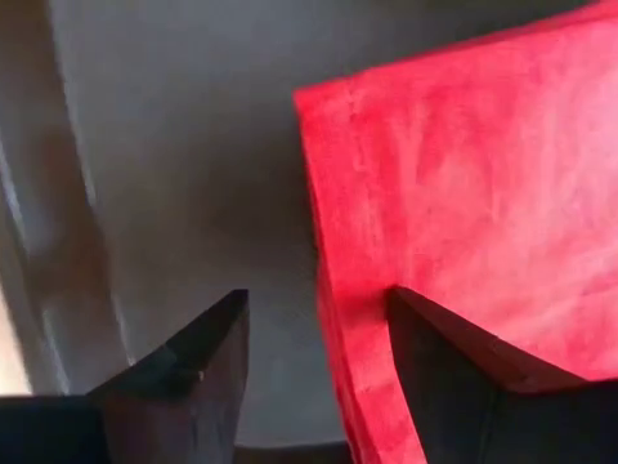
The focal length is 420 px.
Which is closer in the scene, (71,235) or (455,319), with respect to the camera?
(455,319)

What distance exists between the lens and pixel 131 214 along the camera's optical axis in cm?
12.3

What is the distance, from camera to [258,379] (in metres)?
0.139

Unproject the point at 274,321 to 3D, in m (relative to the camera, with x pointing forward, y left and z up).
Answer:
(0.135, 0.011, -0.029)

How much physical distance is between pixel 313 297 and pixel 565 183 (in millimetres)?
76

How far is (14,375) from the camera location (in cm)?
13.7

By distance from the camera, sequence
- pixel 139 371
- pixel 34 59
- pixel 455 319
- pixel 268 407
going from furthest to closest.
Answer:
pixel 268 407 → pixel 34 59 → pixel 455 319 → pixel 139 371

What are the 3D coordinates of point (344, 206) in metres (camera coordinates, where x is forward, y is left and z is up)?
(0.102, -0.008, 0.006)

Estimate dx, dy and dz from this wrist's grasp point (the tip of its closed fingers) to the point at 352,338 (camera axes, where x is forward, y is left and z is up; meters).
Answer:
(0.002, -0.009, -0.010)

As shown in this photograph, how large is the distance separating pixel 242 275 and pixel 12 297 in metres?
0.066

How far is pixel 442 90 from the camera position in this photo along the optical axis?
0.319 feet

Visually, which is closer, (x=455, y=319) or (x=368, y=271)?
(x=455, y=319)

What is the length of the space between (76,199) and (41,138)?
1.9 centimetres

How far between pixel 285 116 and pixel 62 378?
0.328ft

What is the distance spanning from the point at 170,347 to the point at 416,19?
0.348 feet

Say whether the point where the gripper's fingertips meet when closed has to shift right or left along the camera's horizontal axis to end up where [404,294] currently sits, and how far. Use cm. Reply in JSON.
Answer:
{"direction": "right", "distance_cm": 2.0}

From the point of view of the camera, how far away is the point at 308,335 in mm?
137

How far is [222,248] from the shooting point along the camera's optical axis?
12.8 cm

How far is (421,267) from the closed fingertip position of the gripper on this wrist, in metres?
0.028

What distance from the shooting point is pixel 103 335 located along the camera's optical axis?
127mm

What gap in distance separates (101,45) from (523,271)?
0.433 feet

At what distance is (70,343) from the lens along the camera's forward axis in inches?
4.60

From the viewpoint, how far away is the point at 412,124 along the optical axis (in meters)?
0.099

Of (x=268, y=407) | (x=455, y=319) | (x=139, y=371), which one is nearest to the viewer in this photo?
(x=139, y=371)

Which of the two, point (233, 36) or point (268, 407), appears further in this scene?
point (268, 407)

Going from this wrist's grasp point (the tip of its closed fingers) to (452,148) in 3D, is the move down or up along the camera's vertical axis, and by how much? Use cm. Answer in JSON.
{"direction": "up", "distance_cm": 3.9}

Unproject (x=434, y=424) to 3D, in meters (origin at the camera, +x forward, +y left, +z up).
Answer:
(0.080, -0.024, -0.037)
